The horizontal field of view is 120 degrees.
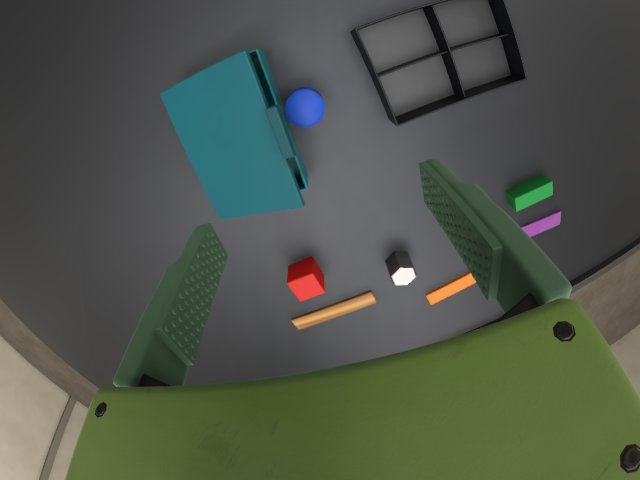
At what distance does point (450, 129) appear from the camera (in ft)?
1.367

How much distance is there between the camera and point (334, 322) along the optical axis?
64.2 centimetres

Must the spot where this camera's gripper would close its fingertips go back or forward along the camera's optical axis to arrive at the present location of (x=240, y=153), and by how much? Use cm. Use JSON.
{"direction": "forward", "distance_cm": 19.7}

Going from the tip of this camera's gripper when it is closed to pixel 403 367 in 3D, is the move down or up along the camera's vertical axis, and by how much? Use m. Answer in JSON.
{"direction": "down", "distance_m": 0.034}

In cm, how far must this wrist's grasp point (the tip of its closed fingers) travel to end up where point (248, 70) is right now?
22.0

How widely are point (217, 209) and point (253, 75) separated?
196mm

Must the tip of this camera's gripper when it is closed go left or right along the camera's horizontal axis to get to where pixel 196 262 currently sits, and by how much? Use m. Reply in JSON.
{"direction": "left", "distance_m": 0.052}

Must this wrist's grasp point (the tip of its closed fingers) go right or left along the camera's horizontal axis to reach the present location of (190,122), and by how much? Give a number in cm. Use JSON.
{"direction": "left", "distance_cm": 15.7}

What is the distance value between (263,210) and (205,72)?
18.7 centimetres

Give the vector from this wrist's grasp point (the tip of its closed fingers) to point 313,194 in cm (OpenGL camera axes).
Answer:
(-0.8, 5.8, -32.8)

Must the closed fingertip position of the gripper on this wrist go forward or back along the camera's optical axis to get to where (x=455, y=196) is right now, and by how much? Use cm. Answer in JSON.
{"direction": "back", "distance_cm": 4.4}

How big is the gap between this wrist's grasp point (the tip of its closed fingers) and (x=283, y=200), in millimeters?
230

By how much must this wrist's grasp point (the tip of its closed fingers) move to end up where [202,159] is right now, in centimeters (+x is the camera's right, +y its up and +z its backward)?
(-14.9, 8.9, -21.6)

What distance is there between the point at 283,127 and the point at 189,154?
145 mm

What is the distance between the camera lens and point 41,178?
1.374ft

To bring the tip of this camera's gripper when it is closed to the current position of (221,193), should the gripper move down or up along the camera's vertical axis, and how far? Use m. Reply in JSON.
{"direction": "up", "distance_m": 0.048}

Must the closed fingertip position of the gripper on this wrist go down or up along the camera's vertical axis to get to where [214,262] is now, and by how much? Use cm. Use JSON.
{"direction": "down", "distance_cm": 2.5}

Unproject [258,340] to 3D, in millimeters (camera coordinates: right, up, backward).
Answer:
(-143, -233, -671)

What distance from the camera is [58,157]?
40.2cm

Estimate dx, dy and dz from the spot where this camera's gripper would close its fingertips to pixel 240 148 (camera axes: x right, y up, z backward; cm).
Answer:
(-9.1, 9.3, -19.3)
